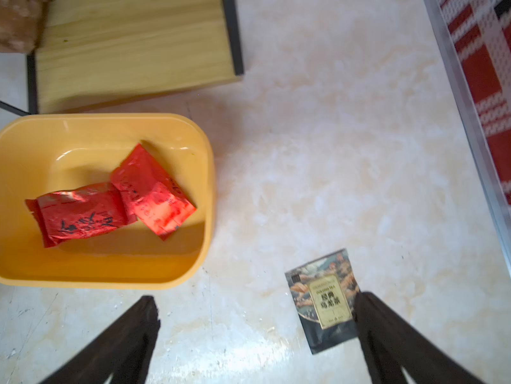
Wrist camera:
[request] For a straight-on approach to the shallow yellow plastic storage box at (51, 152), what lateral and vertical repositioning does the gripper need first? I need it in metres. Reply in plain English.
[reply] The in-plane displacement between the gripper axis and the shallow yellow plastic storage box amounts to 0.266 m left and 0.003 m up.
[request] Looking at the gripper, is the yellowish label off to its left or its right? Reply in plain English.
[reply] With the gripper as reference, the yellowish label sits to the right.
[request] Find: distance between gripper tips and the red tea bag at (153, 196). I need it in metres. Reply in plain English.
[reply] Measured from the fingertips, the red tea bag at (153, 196) is 0.208 m away.
[request] If the hand keeps moving straight where it points, how far until the fingertips are level with the shallow yellow plastic storage box? I need it in metres. Reply in plain English.
[reply] The approach depth from the fingertips to the shallow yellow plastic storage box is about 0.205 m.
[request] Along the gripper's forward direction, how far do the fingertips have left to the yellowish label? I need it in metres. Reply in plain English.
[reply] The axial distance from the jaws to the yellowish label is 0.118 m.
